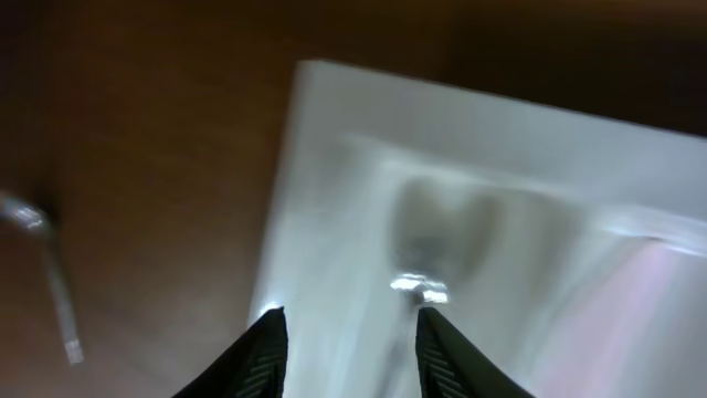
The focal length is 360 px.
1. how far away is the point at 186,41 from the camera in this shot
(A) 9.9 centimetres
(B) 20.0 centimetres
B
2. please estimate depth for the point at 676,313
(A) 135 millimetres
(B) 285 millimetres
A
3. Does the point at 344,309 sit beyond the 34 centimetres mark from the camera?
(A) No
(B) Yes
A
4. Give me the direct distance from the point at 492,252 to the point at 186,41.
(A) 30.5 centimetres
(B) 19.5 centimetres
B
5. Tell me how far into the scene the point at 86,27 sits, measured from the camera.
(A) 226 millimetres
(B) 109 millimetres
A
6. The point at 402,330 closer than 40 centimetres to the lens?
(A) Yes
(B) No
A
